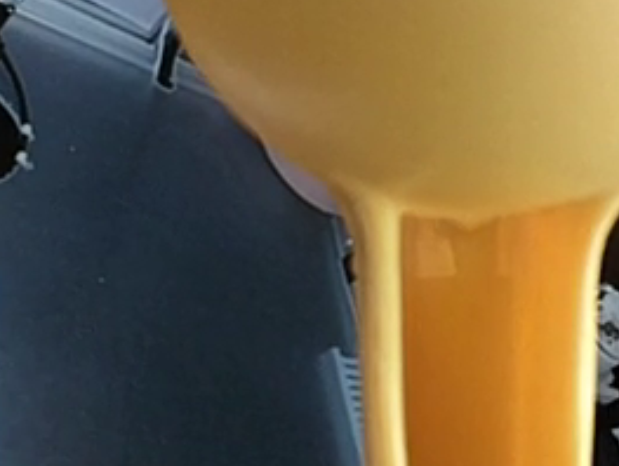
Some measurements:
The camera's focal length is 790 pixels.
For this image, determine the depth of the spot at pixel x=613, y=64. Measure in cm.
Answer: Approximately 6.0 centimetres.
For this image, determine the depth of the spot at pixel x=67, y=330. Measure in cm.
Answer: Approximately 55.9 centimetres.
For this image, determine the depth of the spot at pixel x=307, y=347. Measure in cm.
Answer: Approximately 72.0 centimetres.
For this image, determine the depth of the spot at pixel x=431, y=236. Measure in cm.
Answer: Approximately 7.0 centimetres.
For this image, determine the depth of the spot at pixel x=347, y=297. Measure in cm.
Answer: Approximately 79.6 centimetres.
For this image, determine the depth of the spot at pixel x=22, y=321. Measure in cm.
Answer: Approximately 53.8 centimetres.
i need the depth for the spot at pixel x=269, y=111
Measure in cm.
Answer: Approximately 7.0 centimetres.
